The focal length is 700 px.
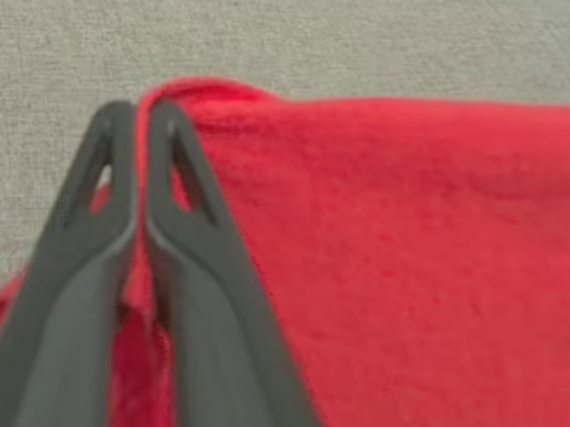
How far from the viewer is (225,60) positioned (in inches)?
9.95

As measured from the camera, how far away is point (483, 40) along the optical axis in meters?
0.319

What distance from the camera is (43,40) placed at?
22.4 centimetres

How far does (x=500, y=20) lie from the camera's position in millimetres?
334

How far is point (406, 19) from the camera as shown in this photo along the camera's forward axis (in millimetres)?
307

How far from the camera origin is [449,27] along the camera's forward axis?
0.315 m
